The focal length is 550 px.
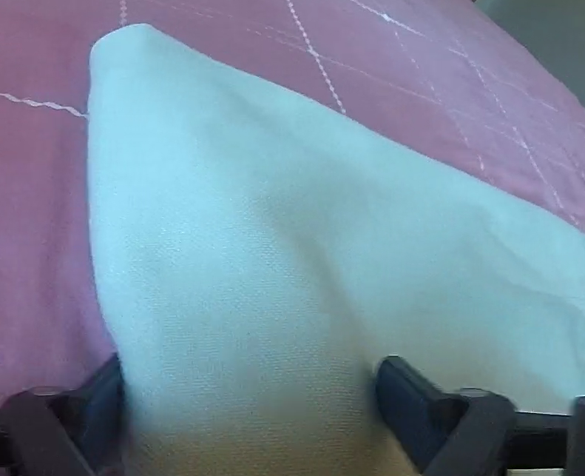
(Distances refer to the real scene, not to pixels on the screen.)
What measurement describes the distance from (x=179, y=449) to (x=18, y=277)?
75 millimetres

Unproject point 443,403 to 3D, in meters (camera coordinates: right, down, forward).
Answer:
(0.032, 0.035, 0.111)

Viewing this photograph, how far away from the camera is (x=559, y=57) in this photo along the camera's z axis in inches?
100.60

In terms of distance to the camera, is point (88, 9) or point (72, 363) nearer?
point (72, 363)

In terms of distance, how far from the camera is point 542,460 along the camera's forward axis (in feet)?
0.288

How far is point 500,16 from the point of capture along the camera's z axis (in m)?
2.851

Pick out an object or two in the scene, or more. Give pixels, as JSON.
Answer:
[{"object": "folded pants", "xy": [274, 226]}]

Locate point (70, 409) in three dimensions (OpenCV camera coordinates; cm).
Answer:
(-4.4, 3.5, 10.1)

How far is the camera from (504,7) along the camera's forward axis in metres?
2.826

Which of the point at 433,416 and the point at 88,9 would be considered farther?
the point at 88,9

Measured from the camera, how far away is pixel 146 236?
161mm

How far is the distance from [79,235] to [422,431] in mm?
127

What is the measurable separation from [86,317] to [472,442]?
119 mm

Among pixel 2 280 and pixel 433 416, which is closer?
pixel 433 416

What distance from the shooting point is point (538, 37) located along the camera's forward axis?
2.652 meters

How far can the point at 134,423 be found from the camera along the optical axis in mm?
132

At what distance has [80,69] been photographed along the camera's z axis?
240 mm

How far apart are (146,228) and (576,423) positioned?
12.8 centimetres
